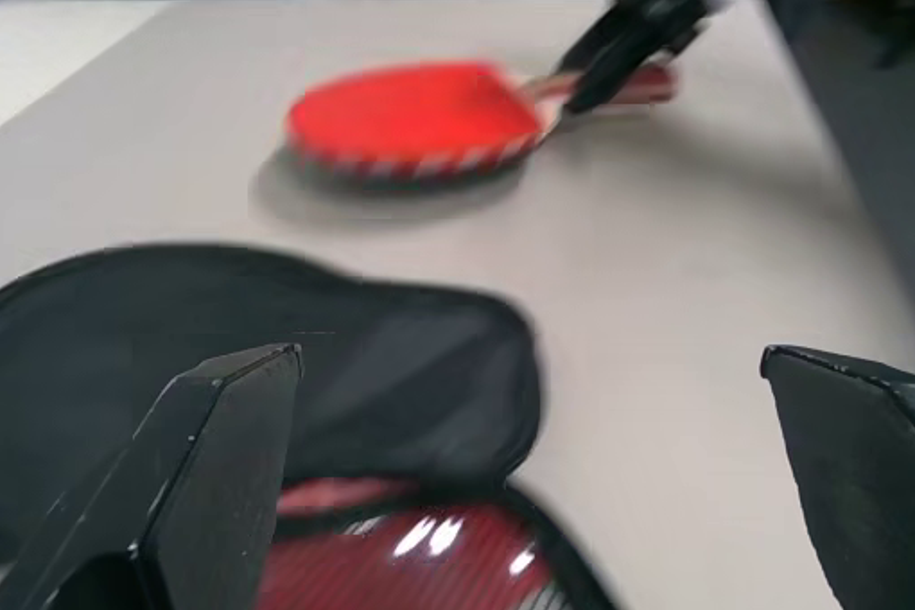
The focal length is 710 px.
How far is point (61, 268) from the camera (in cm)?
35.5
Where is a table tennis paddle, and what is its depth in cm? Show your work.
Pixel: (383, 142)
Edges: (286, 120), (558, 120)
Size in pixels = 558 − 286 = 272 px
Real size ≈ 16.8 cm
Distance from the camera = focal length × real size / size in pixels = 710 × 16.8 / 272 = 43.9 cm
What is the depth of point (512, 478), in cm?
26.3
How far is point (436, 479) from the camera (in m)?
0.24
